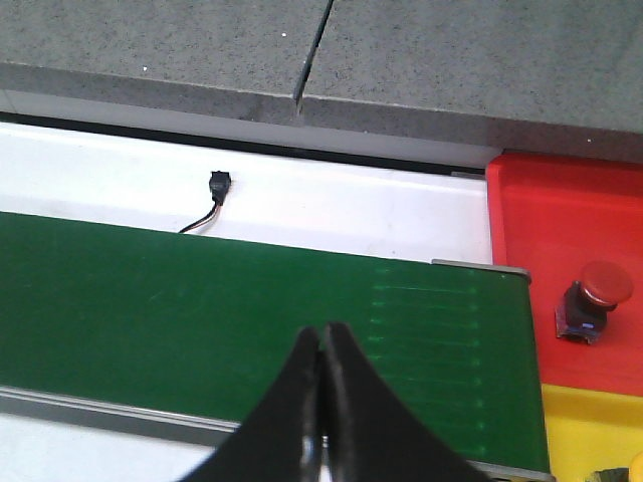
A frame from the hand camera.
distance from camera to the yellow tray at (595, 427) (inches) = 15
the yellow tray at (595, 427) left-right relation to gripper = right
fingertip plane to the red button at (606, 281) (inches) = 9
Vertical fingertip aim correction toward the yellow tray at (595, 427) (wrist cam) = down
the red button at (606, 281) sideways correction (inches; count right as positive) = +8
